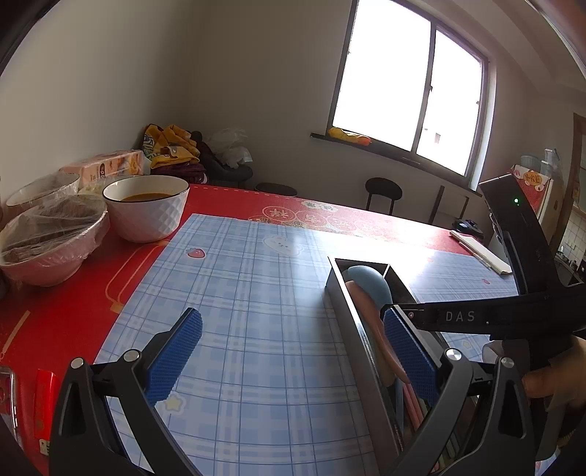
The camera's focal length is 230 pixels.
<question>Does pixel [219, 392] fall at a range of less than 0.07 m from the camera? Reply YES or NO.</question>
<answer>NO</answer>
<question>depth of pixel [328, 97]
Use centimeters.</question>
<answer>Its depth is about 108.4 cm.</answer>
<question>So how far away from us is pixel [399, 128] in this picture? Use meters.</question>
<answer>I'd estimate 1.299 m.</answer>
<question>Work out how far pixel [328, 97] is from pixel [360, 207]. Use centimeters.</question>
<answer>71.2 cm</answer>
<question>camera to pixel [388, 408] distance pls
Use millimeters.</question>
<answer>I'd estimate 109 mm.</answer>
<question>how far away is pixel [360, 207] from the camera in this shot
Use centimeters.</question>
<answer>The camera is 138.5 cm from pixel [360, 207].</answer>
